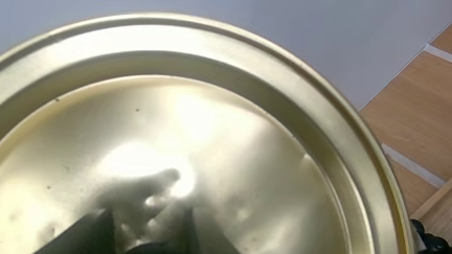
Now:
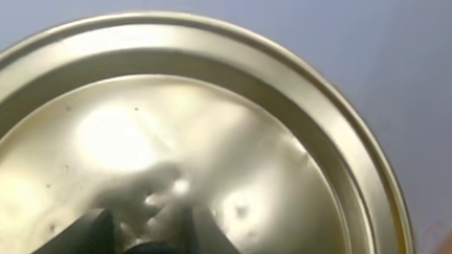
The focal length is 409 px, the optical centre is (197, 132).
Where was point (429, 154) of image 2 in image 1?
[346, 24]
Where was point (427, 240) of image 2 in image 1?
hidden
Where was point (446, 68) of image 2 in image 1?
out of view
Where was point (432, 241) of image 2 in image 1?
hidden
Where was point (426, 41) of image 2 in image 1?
out of view
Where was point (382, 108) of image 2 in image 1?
out of view
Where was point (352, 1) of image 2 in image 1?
out of view
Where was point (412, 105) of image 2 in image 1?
out of view
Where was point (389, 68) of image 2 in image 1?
out of view
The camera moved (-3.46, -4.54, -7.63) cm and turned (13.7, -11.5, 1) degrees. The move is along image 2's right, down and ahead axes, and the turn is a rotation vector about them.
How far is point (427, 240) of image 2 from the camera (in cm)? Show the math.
Match in image 1: hidden, so can't triangulate
Estimated depth: about 56.5 cm
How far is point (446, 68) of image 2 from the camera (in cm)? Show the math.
Match in image 1: out of view, so can't triangulate
Estimated depth: about 46.1 cm
